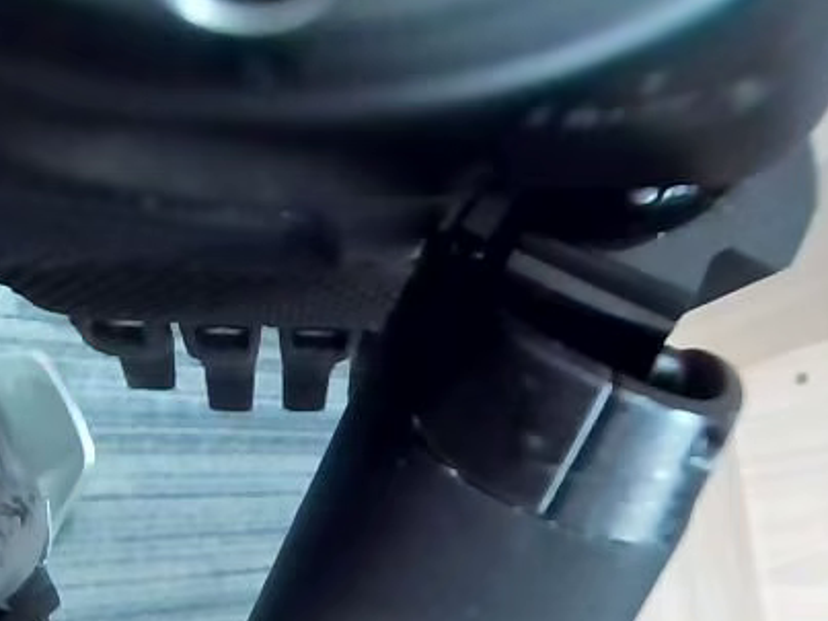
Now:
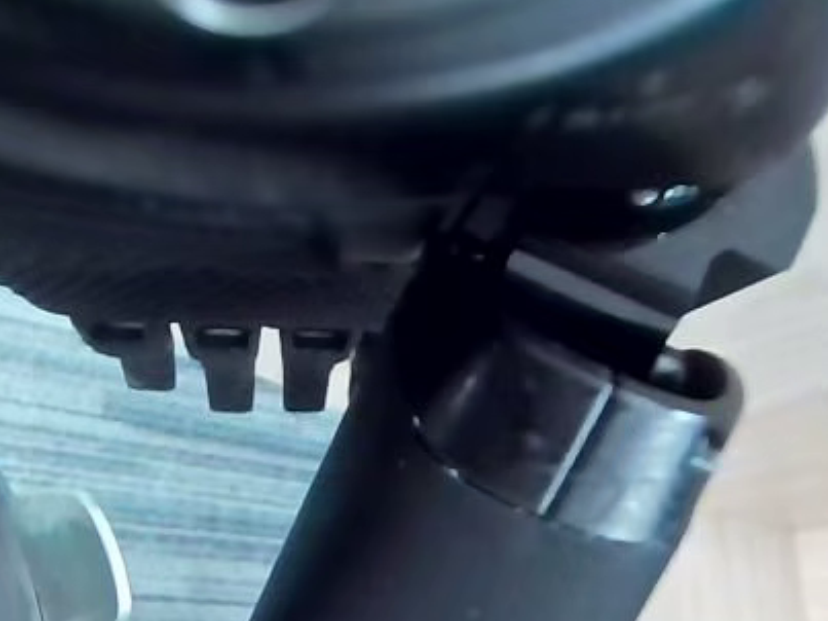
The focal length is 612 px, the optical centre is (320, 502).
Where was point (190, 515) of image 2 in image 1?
[127, 412]
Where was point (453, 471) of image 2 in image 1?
on the gripper
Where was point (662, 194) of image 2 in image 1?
on the gripper
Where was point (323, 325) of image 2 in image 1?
on the gripper
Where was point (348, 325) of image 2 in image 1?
on the gripper
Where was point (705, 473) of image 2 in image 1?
on the gripper
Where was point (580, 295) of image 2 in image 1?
on the gripper
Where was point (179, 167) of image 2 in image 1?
on the gripper
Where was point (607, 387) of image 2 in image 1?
on the gripper
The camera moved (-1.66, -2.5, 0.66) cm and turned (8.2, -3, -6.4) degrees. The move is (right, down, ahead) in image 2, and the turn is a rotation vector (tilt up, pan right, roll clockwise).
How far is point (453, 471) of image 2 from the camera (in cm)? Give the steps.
Same point in image 1: it moves with the camera, so can't triangulate
Depth: about 4.8 cm
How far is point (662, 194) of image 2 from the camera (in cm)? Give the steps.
Same point in image 1: it moves with the camera, so can't triangulate
Depth: about 4.8 cm
